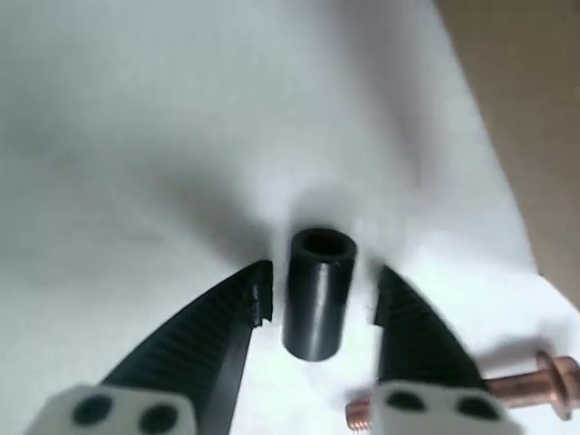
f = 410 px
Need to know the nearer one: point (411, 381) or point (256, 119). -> Point (411, 381)
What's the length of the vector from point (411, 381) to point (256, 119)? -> 79 mm
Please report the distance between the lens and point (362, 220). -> 134 mm
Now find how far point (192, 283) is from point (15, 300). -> 66 mm
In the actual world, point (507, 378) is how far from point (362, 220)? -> 78 mm
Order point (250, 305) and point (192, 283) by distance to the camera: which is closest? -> Point (250, 305)
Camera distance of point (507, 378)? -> 146 mm
